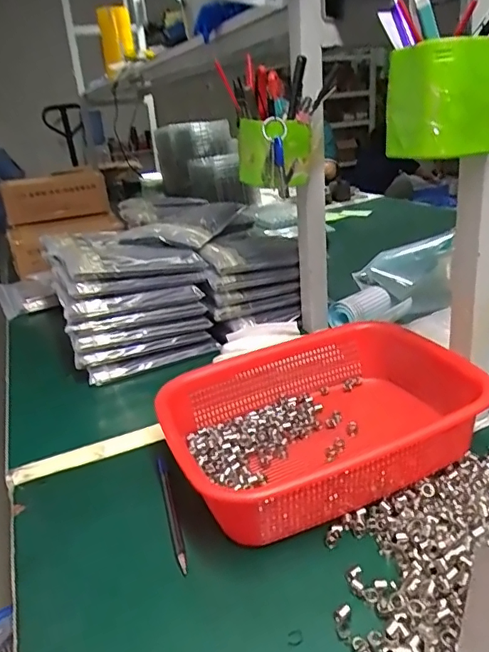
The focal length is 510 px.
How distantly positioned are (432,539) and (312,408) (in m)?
0.202

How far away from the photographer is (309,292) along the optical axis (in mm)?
812

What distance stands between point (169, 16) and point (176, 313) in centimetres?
104.9

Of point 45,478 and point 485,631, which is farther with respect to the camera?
point 45,478

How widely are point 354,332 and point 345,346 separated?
1.9 centimetres

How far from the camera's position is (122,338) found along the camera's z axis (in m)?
0.720

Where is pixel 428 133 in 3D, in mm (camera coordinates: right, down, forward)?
(139, -145, 381)

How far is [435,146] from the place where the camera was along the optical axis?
14.99 inches

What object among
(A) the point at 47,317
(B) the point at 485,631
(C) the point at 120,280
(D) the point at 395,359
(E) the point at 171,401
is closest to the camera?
(B) the point at 485,631

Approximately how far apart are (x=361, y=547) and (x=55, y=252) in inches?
23.90

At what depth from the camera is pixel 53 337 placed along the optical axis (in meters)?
1.108

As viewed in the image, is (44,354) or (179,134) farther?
(179,134)

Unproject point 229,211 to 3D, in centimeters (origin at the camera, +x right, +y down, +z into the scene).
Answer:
(-2.6, -19.8, 88.6)

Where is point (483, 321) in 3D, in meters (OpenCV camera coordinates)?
(0.233, -0.005, 0.497)

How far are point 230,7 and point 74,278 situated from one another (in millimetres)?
599

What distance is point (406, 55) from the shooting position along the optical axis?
385 mm

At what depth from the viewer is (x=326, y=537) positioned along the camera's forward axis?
41.7 cm

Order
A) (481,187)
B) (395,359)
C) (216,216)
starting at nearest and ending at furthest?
(481,187) < (395,359) < (216,216)

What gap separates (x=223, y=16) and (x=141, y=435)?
778 millimetres

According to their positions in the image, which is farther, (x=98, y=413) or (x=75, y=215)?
(x=75, y=215)

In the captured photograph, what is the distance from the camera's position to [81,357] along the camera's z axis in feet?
2.308

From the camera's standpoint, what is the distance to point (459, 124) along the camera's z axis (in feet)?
1.227

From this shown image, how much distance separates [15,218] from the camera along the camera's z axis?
5.088ft
